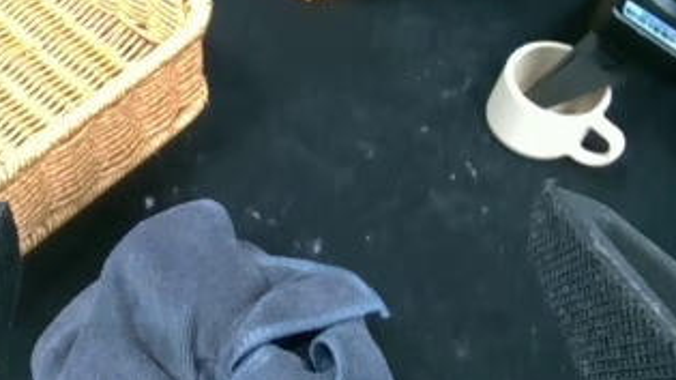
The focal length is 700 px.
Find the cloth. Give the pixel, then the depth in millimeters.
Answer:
(222,363), 259 millimeters

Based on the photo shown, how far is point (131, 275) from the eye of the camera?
0.269 meters

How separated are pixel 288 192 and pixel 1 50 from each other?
0.194 meters

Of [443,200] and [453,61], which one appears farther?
[453,61]

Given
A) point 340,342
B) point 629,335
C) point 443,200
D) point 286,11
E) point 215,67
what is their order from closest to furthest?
point 629,335
point 340,342
point 443,200
point 215,67
point 286,11

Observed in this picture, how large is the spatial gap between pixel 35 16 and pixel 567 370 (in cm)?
35.8

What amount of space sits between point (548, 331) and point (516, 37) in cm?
19.6

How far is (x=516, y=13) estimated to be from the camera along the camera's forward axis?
0.475 meters

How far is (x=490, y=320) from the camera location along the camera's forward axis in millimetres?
353

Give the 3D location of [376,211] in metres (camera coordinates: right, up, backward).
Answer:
(0.019, -0.012, -0.379)

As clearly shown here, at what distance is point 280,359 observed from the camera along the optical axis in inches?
9.92

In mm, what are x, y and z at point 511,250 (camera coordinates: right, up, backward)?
(88, -32, -377)

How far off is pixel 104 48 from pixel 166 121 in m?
0.077

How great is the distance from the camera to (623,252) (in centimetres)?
10.4

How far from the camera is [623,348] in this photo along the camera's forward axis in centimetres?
10.0

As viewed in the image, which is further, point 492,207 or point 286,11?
point 286,11

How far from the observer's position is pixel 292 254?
35.7 centimetres

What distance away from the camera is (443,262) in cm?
36.7
